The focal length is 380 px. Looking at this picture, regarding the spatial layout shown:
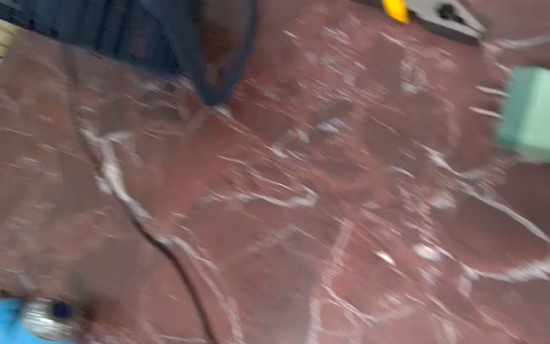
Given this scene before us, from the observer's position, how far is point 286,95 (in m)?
0.294

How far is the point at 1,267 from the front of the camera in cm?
41.2

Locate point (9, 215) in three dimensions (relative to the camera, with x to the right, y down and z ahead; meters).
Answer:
(-0.241, 0.040, 0.424)

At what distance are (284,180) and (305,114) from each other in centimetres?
4.8

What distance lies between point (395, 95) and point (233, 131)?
13.0 centimetres

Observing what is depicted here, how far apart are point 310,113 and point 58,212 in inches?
9.94

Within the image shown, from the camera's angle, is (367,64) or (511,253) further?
(367,64)

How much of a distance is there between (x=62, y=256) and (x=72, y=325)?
71 millimetres

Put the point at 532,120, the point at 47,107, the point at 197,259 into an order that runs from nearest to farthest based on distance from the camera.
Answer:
the point at 532,120 → the point at 197,259 → the point at 47,107

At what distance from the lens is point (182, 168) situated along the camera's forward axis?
12.99 inches

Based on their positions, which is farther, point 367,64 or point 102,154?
point 102,154

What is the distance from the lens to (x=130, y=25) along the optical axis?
256mm

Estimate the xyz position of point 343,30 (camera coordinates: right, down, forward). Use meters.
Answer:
(0.053, -0.098, 0.280)

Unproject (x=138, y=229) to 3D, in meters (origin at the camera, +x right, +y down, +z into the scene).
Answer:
(-0.105, 0.044, 0.339)

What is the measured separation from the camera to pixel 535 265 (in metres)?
0.184

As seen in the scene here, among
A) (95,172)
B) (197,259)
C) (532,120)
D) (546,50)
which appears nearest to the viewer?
(532,120)

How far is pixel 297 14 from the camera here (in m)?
0.305

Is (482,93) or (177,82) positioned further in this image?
(177,82)

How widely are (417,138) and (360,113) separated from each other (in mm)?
45

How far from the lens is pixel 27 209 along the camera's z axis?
41.2 cm

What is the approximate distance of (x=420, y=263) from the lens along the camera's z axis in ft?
0.714

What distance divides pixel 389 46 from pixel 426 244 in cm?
13.1

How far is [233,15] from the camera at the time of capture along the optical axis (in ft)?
1.108
